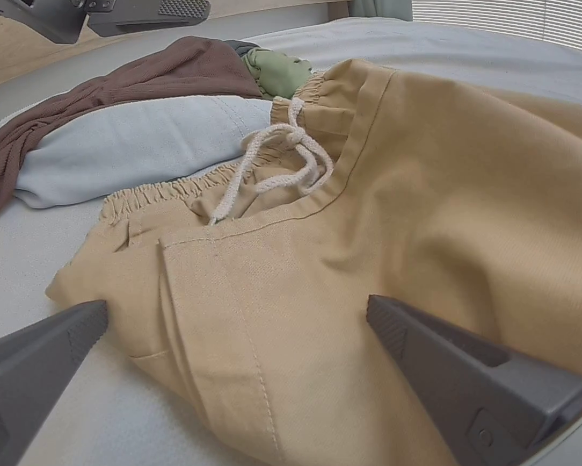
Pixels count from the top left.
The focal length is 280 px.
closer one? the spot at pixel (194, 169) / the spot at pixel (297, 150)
The spot at pixel (297, 150).
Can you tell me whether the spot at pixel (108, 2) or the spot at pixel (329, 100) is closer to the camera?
The spot at pixel (108, 2).
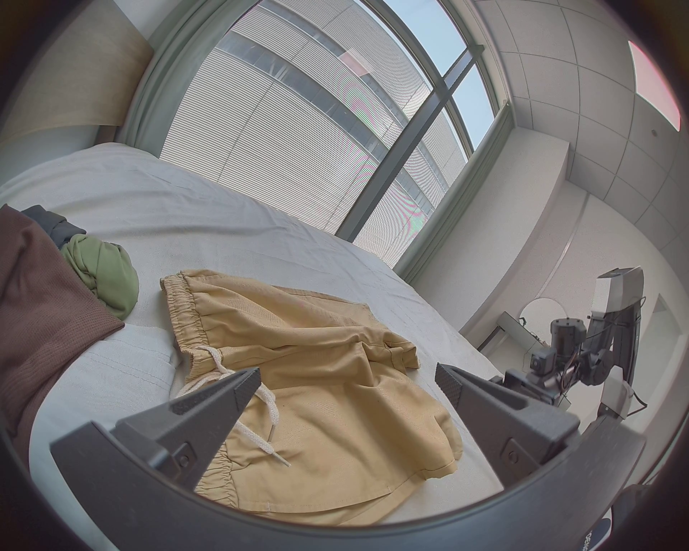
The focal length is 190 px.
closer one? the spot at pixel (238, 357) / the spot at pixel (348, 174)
The spot at pixel (238, 357).
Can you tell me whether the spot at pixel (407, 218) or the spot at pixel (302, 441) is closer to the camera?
The spot at pixel (302, 441).
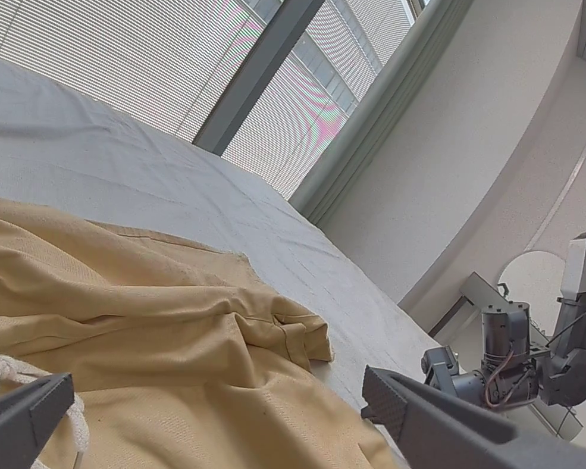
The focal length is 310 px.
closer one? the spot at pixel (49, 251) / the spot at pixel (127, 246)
The spot at pixel (49, 251).
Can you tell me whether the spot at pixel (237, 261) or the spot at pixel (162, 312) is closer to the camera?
The spot at pixel (162, 312).
